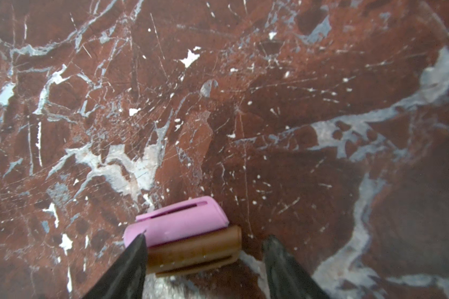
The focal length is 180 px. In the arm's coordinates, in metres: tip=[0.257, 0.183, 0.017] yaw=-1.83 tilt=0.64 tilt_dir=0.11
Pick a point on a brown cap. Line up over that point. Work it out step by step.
Brown cap: pixel (194, 253)
Going straight down, the gripper lands at: (200, 243)
Error right in the picture ≈ -0.001 m
Error up in the picture ≈ -0.002 m
Picture right, in the arm's axes = (cos(yaw), sin(yaw)) = (cos(-1.83), sin(-1.83)) = (-0.256, -0.967)
Picture up, in the arm's axes = (-sin(yaw), cos(yaw)) = (0.967, -0.256)
Move = error right × picture right + error up × picture up = -0.001 × (-0.256, -0.967) + (-0.002) × (0.967, -0.256) = (-0.002, 0.001) m
Goal = tip + move = (0.257, 0.183) + (-0.002, 0.001) = (0.255, 0.184) m
Length of the move = √((-0.002)² + 0.001²) = 0.002 m
Lined up before moving (within 0.02 m)? 0.002 < 0.02, so yes
